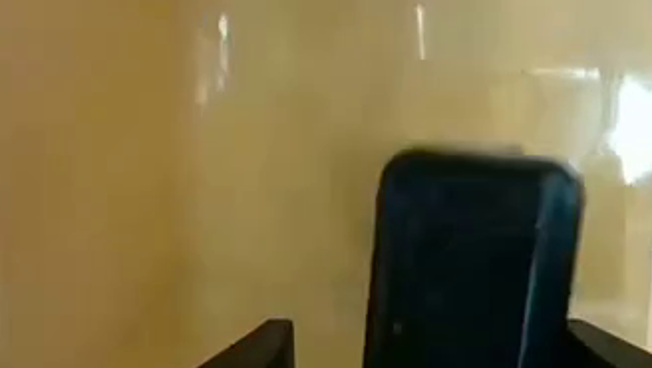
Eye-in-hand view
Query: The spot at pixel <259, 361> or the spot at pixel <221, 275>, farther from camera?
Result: spot at pixel <221, 275>
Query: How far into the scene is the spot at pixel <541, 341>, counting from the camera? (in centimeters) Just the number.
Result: 9.4
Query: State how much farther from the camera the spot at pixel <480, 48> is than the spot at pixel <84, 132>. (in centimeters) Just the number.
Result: 3.1
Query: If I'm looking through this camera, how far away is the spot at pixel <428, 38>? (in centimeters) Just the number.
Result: 17.2
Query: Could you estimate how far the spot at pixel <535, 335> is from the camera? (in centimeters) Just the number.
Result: 9.4
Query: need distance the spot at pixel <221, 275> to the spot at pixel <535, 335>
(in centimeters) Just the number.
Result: 10.8
